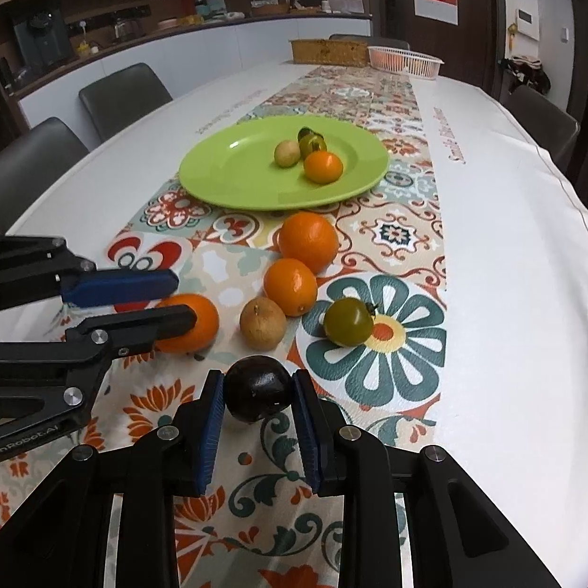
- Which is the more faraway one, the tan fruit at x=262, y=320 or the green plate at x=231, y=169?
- The green plate, it's more distant.
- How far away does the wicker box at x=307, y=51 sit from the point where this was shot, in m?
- Its depth is about 0.718 metres.
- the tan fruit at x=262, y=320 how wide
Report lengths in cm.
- My estimate is 2.7 centimetres.
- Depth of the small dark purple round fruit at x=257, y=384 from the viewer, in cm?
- 10.8 centimetres from the camera.
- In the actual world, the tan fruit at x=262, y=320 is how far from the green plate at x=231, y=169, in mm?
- My estimate is 208 millimetres.
